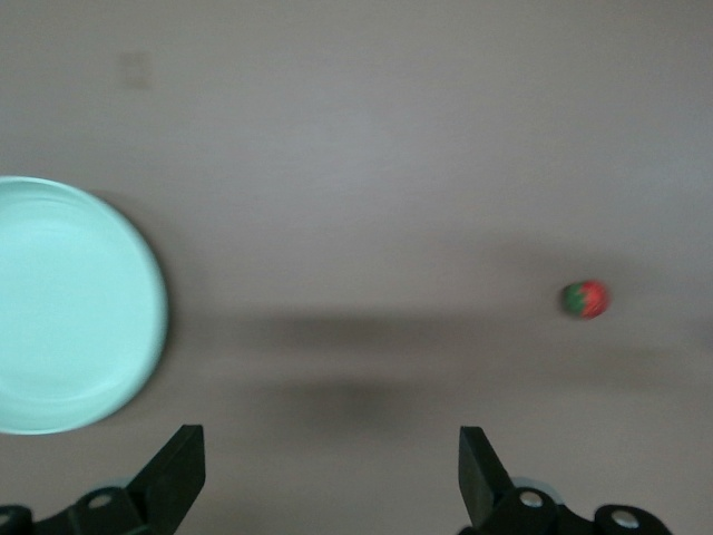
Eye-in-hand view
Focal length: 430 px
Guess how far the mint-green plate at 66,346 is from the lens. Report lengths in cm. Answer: Depth: 35.0 cm.
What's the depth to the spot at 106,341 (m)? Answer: Roughly 0.350 m.
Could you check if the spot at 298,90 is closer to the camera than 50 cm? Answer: Yes.
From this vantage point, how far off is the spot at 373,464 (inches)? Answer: It's roughly 14.9 in from the lens.
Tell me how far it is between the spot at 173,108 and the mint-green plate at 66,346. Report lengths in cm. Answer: Somewhere around 21.2 cm.
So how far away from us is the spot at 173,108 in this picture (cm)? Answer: Estimated at 34.3 cm.
